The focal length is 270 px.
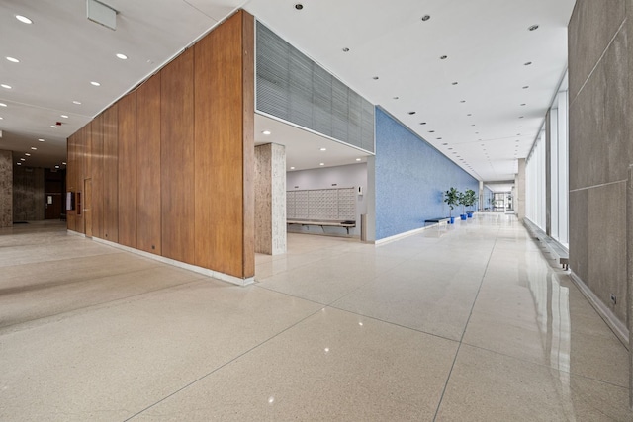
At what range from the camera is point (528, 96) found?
799cm

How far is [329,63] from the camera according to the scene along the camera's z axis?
631cm

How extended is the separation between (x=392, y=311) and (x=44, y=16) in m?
6.90

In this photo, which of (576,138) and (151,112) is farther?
(151,112)

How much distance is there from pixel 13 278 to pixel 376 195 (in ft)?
27.5

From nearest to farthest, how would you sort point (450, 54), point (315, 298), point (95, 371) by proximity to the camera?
1. point (95, 371)
2. point (315, 298)
3. point (450, 54)

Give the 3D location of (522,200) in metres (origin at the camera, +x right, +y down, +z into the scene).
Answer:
(14.17, -0.75, 18.86)

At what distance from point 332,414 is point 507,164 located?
24.5 metres

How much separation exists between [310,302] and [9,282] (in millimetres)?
5052

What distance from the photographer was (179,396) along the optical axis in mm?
1842

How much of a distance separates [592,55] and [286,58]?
4631 millimetres

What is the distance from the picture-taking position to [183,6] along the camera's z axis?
14.0 ft

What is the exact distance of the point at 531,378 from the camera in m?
2.02

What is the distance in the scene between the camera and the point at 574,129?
4355mm

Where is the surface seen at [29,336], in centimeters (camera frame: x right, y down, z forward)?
(-288, 126, 275)

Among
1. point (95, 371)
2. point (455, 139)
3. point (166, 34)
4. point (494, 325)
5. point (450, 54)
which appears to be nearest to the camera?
point (95, 371)

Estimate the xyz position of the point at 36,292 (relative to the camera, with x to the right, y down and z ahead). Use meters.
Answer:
(-4.14, 1.20, 4.05)

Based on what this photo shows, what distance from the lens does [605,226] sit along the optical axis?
314 cm

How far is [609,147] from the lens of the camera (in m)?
3.01

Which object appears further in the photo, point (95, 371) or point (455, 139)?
point (455, 139)

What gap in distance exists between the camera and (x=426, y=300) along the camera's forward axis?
365cm

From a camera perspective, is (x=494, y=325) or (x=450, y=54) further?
(x=450, y=54)

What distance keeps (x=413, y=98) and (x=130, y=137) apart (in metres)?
7.97
